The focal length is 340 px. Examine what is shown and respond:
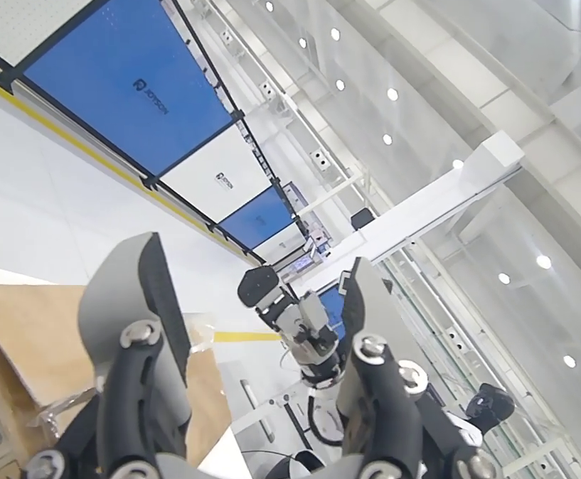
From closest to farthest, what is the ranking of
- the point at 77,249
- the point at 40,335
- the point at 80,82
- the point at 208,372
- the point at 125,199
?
the point at 40,335, the point at 208,372, the point at 77,249, the point at 80,82, the point at 125,199

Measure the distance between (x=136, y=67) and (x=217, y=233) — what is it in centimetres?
271.5

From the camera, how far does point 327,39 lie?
753.3cm

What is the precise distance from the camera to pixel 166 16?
2150 mm

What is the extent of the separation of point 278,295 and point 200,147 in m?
3.095

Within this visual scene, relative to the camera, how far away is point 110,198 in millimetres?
2358

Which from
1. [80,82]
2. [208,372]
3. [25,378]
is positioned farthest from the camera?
[80,82]

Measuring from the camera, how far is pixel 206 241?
409.1cm

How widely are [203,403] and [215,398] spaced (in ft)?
0.138

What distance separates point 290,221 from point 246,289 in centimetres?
527.9

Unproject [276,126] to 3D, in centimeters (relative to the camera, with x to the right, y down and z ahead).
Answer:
(-28.9, -241.5, 740.0)

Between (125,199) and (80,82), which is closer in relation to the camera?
(80,82)

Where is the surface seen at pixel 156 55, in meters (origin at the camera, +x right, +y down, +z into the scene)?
(-0.922, -1.268, 2.311)

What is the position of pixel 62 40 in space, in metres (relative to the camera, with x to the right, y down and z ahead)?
(-1.348, -1.187, 1.921)

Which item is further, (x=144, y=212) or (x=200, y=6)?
(x=200, y=6)

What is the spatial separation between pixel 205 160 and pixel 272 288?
3.222 meters

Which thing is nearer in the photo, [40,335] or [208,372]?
[40,335]

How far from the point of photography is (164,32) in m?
2.222

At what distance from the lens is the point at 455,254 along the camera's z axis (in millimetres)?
7917

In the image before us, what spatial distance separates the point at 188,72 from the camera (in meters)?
2.551

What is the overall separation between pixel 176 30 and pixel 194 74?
1.223 ft

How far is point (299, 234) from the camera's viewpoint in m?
6.349

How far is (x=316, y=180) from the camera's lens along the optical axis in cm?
730.8
